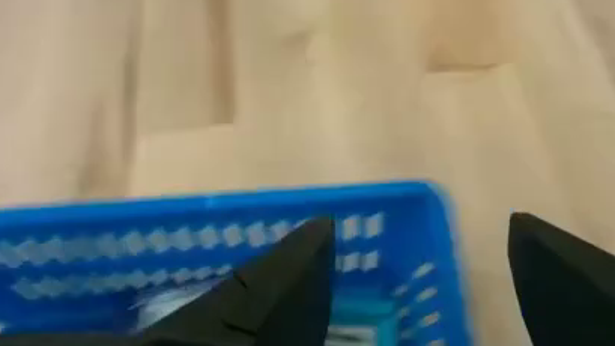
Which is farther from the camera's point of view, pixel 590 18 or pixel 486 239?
pixel 590 18

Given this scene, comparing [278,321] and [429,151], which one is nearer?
[278,321]

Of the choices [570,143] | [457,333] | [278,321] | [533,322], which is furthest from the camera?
[570,143]

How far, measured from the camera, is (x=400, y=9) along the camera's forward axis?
0.779 ft

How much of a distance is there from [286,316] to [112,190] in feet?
0.51

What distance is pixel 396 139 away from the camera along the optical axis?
0.21 m

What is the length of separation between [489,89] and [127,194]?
6.33 inches

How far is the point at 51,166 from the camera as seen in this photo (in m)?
0.21

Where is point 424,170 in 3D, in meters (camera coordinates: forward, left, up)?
(0.199, -0.049, 0.001)

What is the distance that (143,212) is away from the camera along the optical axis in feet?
0.45

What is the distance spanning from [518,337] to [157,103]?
17.5cm

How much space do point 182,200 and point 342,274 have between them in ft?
0.19

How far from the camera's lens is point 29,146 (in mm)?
217

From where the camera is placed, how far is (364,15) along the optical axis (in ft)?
0.78

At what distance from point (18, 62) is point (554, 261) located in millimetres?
241

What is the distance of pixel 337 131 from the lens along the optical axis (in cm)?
21.0

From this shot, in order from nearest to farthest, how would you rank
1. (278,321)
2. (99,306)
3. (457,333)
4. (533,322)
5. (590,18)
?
1. (278,321)
2. (533,322)
3. (457,333)
4. (99,306)
5. (590,18)

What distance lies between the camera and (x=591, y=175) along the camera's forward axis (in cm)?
19.2

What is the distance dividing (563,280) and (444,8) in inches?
7.54

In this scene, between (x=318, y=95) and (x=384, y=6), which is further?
(x=384, y=6)

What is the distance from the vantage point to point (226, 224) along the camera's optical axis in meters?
0.14

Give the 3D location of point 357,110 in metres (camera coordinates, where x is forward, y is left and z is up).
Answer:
(0.214, -0.022, 0.028)

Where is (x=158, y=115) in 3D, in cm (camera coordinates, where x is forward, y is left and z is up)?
(21.9, 6.3, 2.5)
